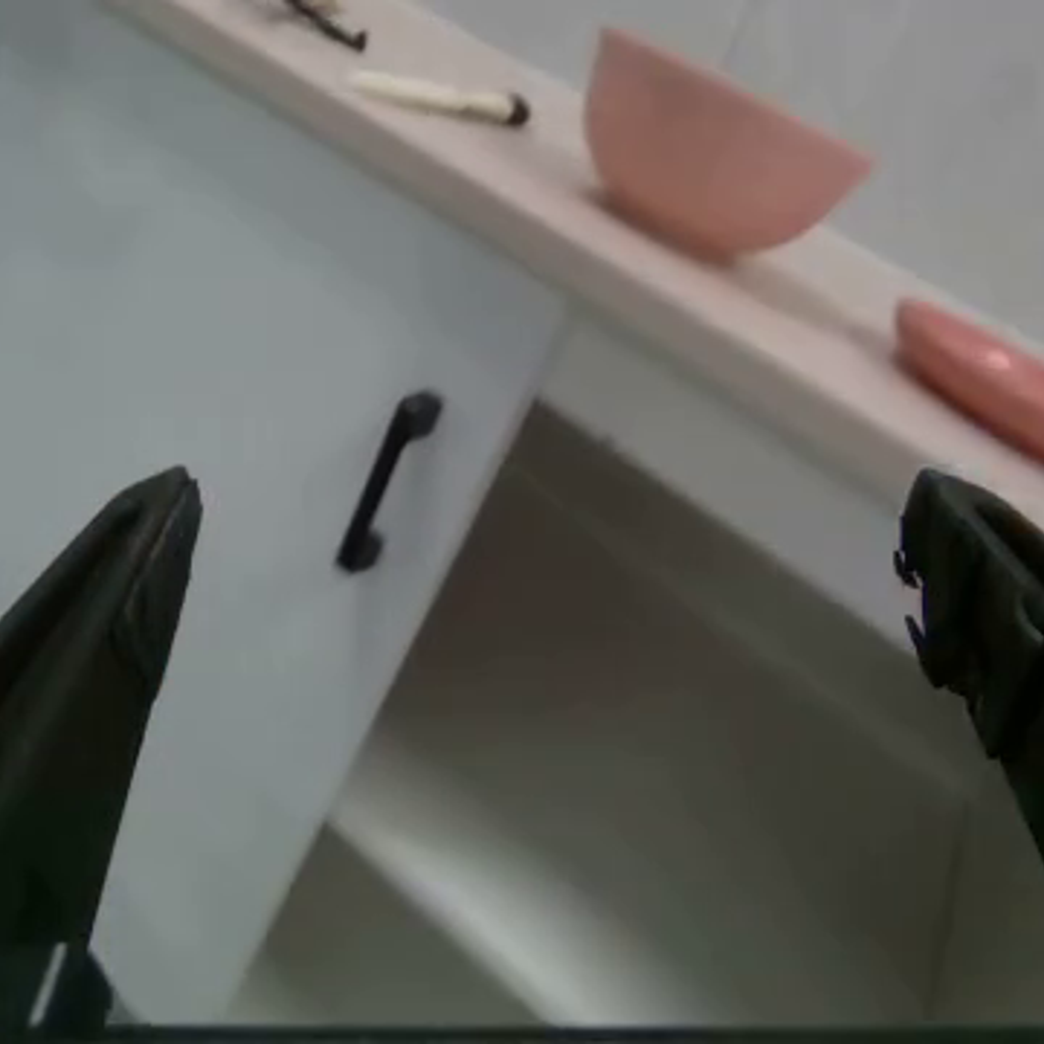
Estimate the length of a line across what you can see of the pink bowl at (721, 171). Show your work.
True size ≈ 11.7 cm
Edges: (586, 104), (817, 220)
Apparent size = √((817 - 586)² + (220 - 104)²) = 258 px
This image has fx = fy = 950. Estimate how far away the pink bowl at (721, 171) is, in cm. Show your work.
Distance = focal length · true size / apparent size = 950 · 11.7 / 258 = 43.1 cm
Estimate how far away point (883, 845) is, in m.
0.726
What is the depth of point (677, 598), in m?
0.902
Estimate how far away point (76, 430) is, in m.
0.583
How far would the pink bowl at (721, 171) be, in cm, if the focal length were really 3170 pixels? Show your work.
Distance = focal length · true size / apparent size = 3170 · 11.7 / 258 = 143.8 cm
